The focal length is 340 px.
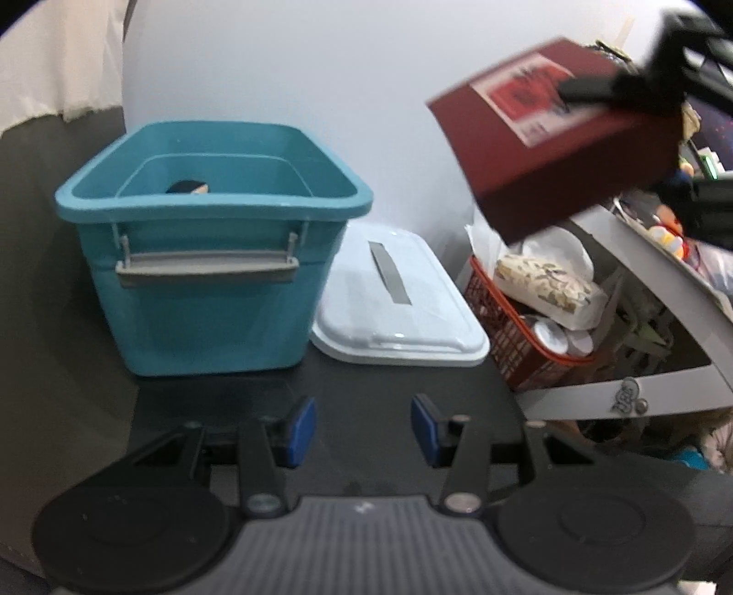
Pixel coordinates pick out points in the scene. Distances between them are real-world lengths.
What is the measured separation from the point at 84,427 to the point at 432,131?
1.755ft

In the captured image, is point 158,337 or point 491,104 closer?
point 491,104

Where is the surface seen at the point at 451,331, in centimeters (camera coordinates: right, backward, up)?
(9.3, -34.7, -0.8)

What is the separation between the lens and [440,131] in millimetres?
430

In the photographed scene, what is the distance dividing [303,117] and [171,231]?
33.4 centimetres

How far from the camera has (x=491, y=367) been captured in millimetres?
355

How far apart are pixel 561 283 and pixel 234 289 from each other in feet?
1.121

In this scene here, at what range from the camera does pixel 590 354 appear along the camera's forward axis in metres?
0.362

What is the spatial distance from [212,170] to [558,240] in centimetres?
44.0

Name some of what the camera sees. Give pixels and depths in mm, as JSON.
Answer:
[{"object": "red basket", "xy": [527, 347], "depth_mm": 357}, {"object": "teal bin", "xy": [210, 242], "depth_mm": 163}, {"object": "red box", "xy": [563, 151], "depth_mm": 105}, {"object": "black desk", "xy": [366, 384], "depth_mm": 289}, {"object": "grey shelf", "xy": [646, 392], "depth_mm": 241}, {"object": "white bin lid", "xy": [394, 301], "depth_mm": 360}]

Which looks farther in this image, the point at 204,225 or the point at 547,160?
the point at 204,225

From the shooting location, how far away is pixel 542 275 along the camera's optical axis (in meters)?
0.363

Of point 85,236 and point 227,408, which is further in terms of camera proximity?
point 227,408

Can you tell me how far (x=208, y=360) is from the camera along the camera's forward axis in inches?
9.23

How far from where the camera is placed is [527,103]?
0.122m

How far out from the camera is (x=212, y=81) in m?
0.326

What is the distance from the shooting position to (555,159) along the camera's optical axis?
108 mm

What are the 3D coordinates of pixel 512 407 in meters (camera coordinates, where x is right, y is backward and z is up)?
(0.152, -0.314, -0.086)
